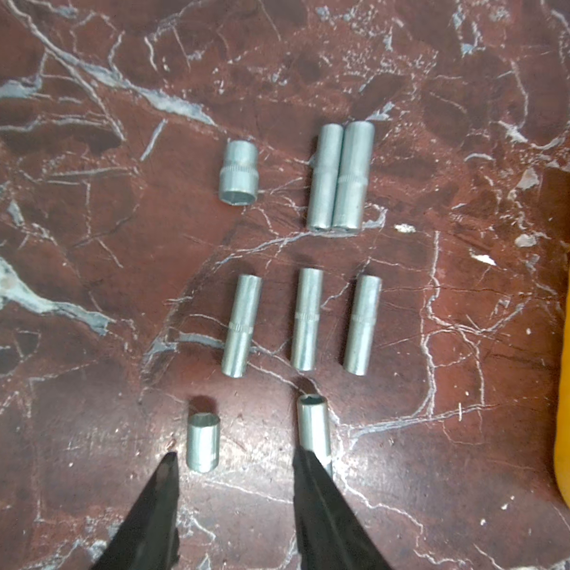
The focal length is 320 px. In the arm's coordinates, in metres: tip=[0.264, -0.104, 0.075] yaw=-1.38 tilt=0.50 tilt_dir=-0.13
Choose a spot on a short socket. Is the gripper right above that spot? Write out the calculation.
Short socket: at (203, 441)
Going straight down, the gripper lands at: (217, 392)
Error right in the image ~ -0.008 m
Error up in the image ~ -0.016 m
Image right, in the arm's axes = (cos(yaw), sin(yaw)) = (cos(-1.38), sin(-1.38)) = (0.190, -0.982)
Image up, in the arm's axes = (-sin(yaw), cos(yaw)) = (0.982, 0.190)
Move = error right * image right + error up * image up = -0.008 * (0.190, -0.982) + (-0.016) * (0.982, 0.190) = (-0.017, 0.005) m
Target = tip + move = (0.264, -0.104) + (-0.017, 0.005) = (0.247, -0.099) m
Length of the move = sqrt((-0.017)**2 + 0.005**2) = 0.018 m
Lined up (within 0.02 m)? 0.018 < 0.02, so yes
